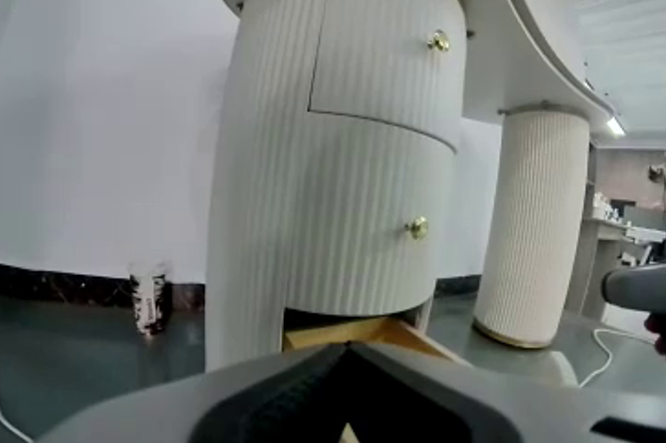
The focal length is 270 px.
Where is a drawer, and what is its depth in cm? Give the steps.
Location: (370, 178)
Edges: (354, 314), (379, 123)
Size in the image = sqrt((379 - 354)^2 + (314 - 123)^2) = 193 px
True size: about 21.5 cm
Distance = focal length * true size / size in the image = 270 * 21.5 / 193 = 30.1 cm
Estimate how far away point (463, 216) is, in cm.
111.2
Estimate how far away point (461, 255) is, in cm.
113.6
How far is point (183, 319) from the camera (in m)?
0.65
